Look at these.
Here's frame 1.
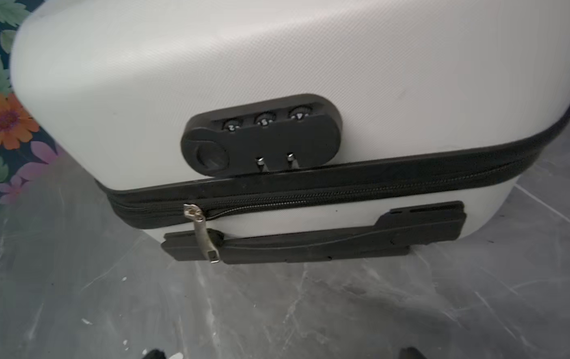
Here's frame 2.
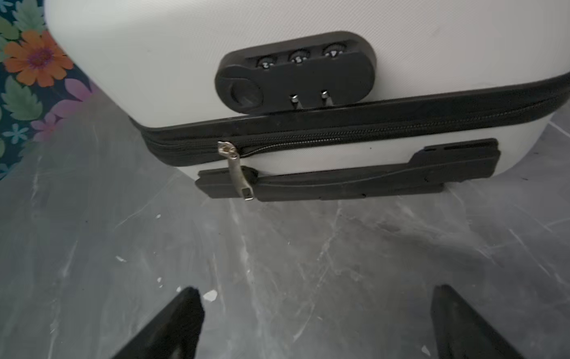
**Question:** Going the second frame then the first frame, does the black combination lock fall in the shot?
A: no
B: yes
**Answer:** B: yes

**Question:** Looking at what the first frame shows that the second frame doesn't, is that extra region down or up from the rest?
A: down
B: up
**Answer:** B: up

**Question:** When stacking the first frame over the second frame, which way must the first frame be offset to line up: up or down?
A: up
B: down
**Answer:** A: up

